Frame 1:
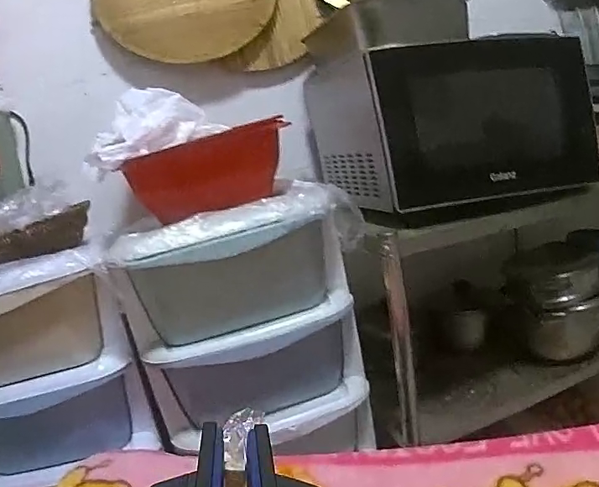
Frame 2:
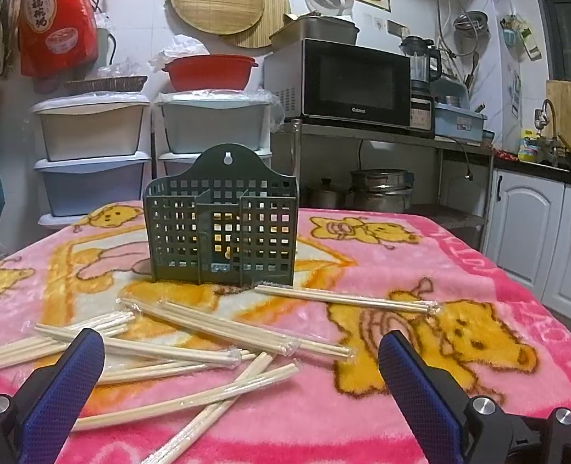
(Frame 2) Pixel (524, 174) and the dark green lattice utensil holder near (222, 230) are 160.8cm apart.
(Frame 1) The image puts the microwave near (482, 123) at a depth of 77.0cm.
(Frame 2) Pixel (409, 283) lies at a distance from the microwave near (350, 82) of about 82.1cm.
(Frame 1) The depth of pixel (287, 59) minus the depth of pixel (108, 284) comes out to 28.9cm.
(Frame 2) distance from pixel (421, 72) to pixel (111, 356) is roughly 144.4cm
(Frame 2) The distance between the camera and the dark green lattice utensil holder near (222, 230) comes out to 37.6cm.
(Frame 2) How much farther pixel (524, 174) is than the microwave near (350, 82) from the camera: 33.5cm.
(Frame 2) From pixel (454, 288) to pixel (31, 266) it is 58.8cm.
